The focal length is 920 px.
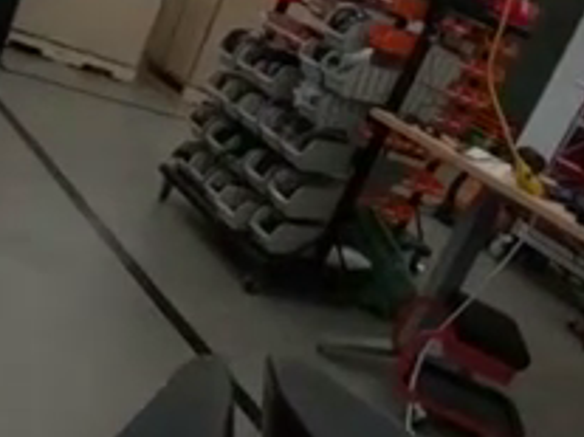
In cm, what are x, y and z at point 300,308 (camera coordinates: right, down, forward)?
(2.0, 33.1, 335.8)

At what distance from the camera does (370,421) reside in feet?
0.28

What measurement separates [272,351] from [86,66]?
318.5cm

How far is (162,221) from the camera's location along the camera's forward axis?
359.7 centimetres

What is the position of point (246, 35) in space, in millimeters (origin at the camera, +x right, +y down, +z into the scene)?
(-202, -767, 3873)

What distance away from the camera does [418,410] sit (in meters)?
2.93

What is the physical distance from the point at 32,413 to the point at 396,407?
1.30 m

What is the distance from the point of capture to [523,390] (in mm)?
3514

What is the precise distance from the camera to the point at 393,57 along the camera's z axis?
330.5cm

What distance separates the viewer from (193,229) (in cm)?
366.6

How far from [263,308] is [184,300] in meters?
0.33

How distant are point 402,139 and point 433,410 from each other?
0.89 meters

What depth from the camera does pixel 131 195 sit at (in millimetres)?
3696

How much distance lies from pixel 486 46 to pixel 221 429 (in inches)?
135.84

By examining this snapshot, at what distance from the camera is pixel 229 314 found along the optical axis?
3.05m

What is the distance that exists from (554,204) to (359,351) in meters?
0.88

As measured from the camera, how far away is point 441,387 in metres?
3.00

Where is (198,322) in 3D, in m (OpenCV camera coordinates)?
(-0.304, 0.335, 2.902)
